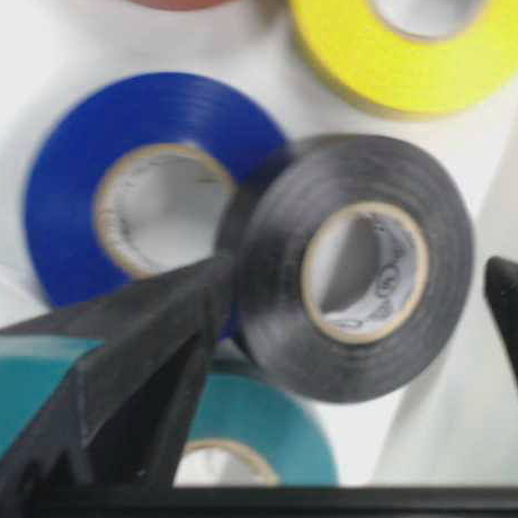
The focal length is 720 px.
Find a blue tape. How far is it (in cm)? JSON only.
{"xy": [155, 107], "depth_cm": 19.1}
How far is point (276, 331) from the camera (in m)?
0.181
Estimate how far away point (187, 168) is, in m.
0.209
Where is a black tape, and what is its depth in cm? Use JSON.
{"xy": [323, 175], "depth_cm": 17.9}
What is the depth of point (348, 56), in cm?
19.5
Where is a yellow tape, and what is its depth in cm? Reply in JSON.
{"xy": [393, 70], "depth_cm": 19.7}
